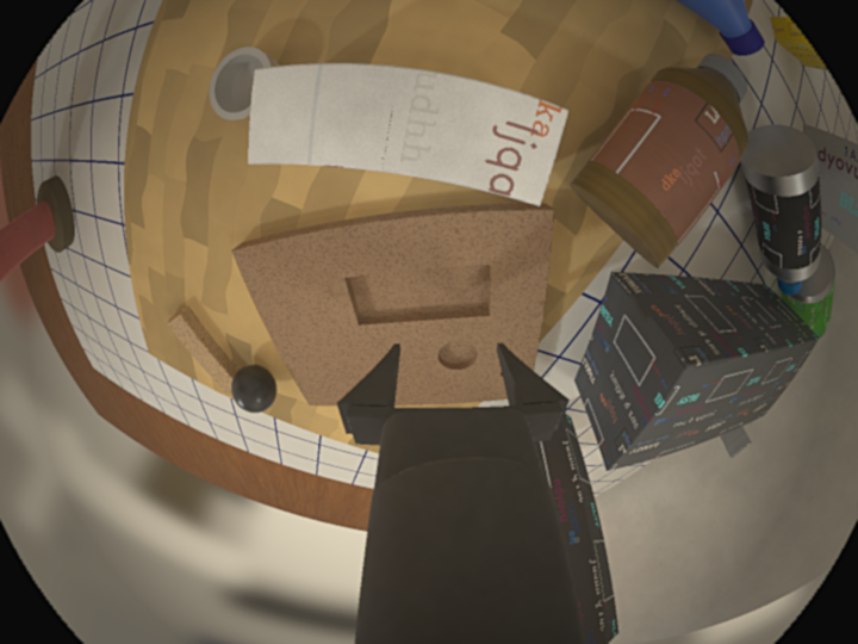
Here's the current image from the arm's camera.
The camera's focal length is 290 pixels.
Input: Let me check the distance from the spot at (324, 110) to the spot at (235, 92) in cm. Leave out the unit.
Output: 8.9
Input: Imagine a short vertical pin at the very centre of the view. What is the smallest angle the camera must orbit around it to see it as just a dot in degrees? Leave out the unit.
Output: 37
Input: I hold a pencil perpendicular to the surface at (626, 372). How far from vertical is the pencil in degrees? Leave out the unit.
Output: 90
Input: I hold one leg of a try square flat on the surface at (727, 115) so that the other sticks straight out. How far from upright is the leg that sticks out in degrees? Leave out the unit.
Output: 17
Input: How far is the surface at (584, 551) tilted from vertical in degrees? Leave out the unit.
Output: 0
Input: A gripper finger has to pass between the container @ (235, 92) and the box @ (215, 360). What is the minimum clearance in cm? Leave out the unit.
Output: 16.4
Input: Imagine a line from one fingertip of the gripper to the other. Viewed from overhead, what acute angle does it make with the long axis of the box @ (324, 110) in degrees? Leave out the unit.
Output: 11
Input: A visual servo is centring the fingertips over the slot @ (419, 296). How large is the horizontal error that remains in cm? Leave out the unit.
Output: 2.6
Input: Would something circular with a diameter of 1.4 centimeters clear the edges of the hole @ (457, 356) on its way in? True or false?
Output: True.
